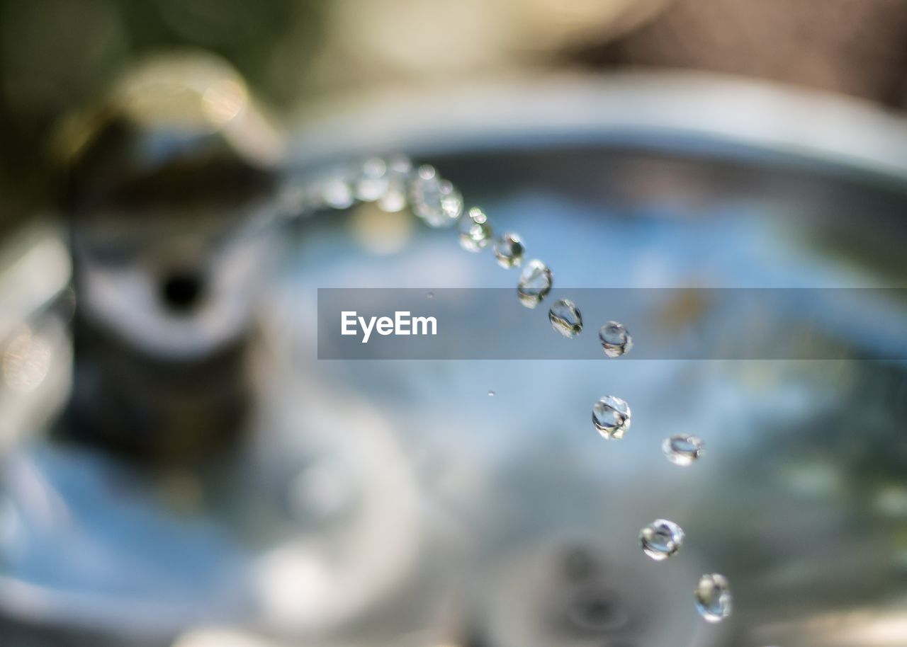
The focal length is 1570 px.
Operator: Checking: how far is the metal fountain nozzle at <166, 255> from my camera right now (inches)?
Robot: 9
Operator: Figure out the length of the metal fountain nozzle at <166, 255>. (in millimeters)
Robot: 57
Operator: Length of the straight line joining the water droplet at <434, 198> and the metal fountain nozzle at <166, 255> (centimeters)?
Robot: 5
